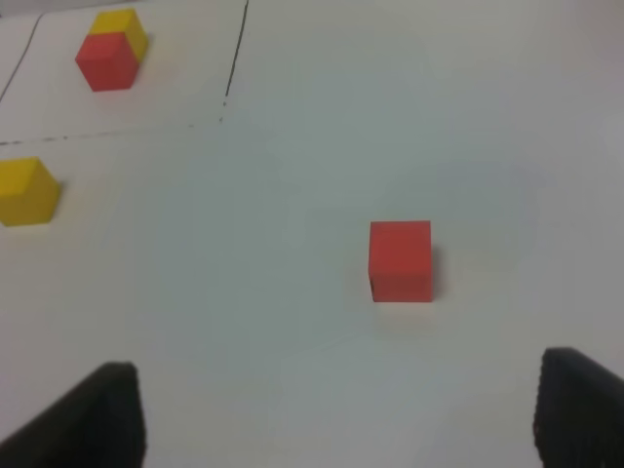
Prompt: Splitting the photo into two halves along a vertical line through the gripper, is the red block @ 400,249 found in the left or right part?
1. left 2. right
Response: 2.

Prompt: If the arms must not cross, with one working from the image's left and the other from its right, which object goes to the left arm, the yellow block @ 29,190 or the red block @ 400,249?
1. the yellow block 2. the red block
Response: 1.

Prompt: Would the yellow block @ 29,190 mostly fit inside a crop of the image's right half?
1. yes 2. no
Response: 2.

